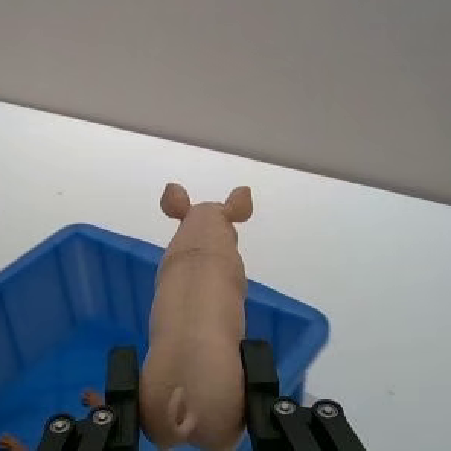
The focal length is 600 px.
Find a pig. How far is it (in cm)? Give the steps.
Position in the image: (198, 310)
Edge pixels: (150, 331), (245, 335)
Size in the image = sqrt((245 - 150)^2 + (335 - 331)^2) = 95 px
Real size ≈ 2.7 cm
Depth = focal length * real size / size in the image = 600 * 2.7 / 95 = 17.1 cm
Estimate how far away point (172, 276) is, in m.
0.181
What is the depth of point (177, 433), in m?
0.153
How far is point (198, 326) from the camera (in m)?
0.166
